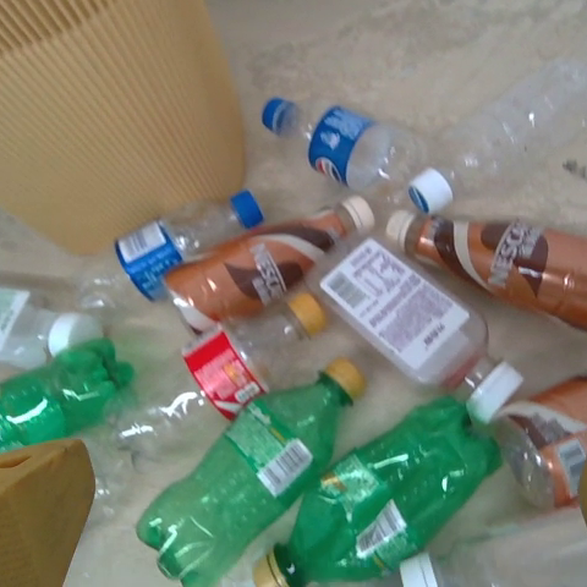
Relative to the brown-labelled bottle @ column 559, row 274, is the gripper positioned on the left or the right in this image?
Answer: Left
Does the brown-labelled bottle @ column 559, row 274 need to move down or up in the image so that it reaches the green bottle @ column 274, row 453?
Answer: Down
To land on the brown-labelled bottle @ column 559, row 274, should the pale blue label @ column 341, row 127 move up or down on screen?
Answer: Down
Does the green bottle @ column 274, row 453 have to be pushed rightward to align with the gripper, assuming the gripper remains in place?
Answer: Yes
